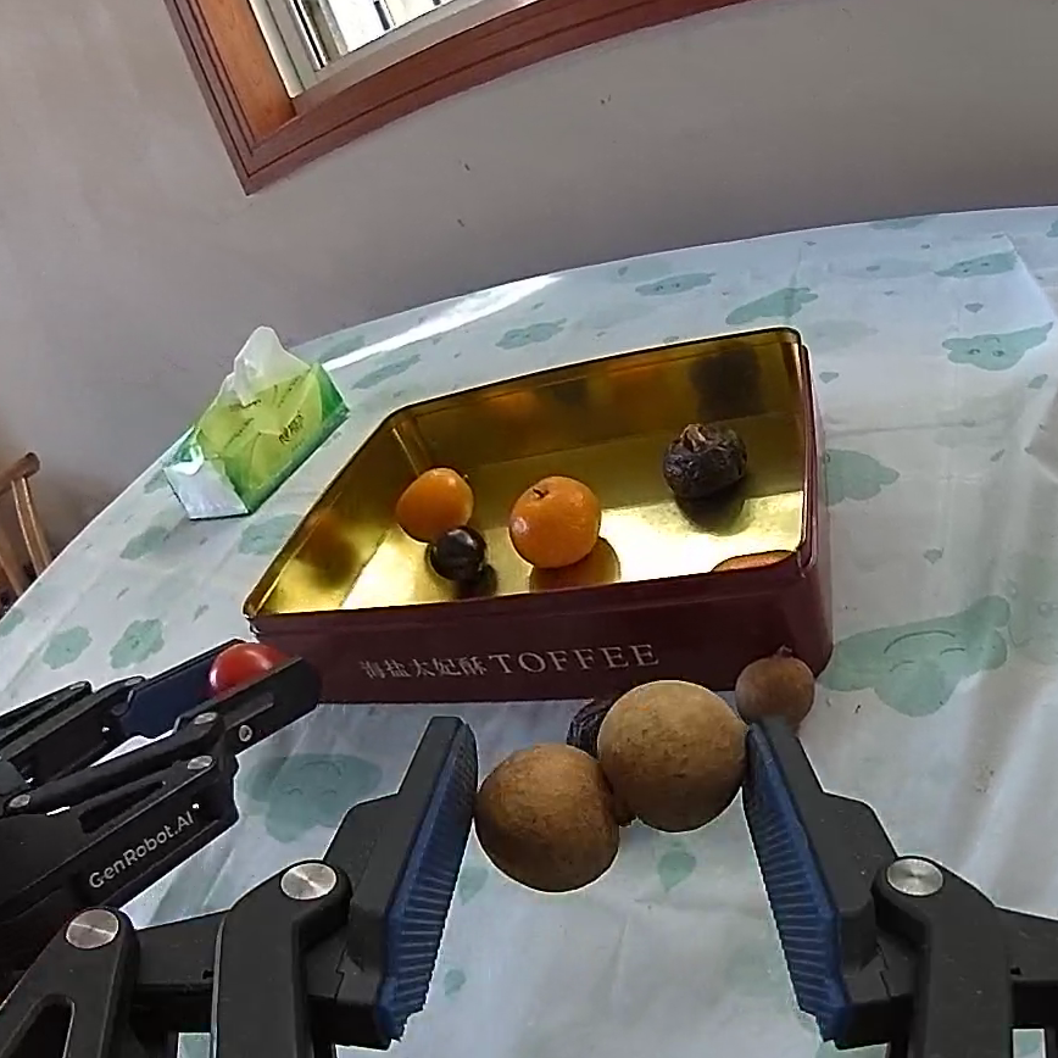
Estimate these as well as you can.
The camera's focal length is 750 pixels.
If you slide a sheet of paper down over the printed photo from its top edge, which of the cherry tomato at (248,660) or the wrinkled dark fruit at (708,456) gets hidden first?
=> The wrinkled dark fruit
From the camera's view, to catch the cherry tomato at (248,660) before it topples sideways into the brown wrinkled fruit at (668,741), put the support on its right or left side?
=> Right
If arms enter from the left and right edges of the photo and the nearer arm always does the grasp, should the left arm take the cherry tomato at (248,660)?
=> Yes
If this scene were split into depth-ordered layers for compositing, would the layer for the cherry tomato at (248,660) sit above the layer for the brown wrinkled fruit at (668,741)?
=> No
